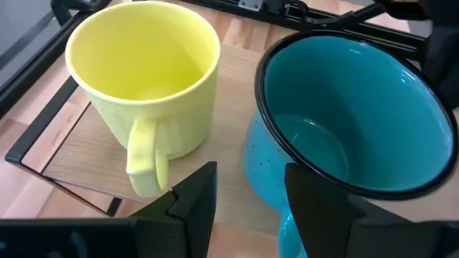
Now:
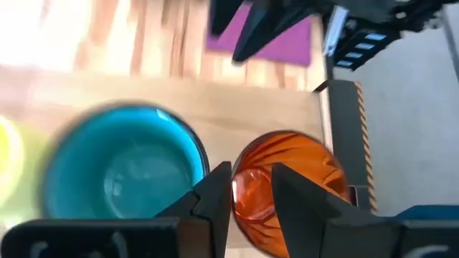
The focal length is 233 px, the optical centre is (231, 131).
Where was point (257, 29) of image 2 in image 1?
moved
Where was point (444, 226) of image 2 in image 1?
on the gripper
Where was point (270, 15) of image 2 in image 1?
moved
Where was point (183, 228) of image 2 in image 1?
on the gripper
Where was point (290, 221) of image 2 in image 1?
on the gripper
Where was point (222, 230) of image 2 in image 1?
on the gripper
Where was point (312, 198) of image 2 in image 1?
on the gripper
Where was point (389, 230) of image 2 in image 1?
on the gripper
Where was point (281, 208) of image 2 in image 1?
on the gripper
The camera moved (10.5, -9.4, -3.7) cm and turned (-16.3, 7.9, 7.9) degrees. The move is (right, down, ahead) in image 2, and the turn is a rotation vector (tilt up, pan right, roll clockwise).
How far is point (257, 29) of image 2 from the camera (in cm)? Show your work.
In image 1: it moved, so can't triangulate
Estimated depth ≈ 17.7 cm
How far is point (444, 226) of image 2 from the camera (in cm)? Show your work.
In image 1: it moves with the camera, so can't triangulate
Estimated depth ≈ 3.5 cm
